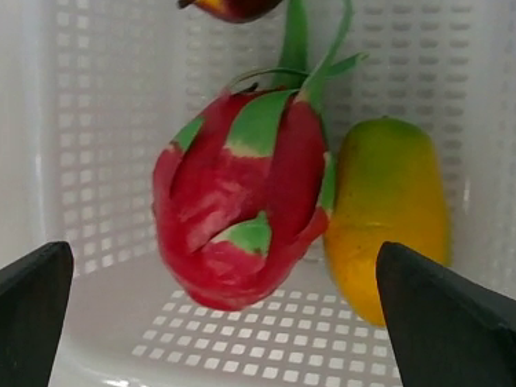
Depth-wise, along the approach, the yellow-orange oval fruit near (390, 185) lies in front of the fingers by 3.5 in.
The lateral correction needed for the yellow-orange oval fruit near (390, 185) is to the right.
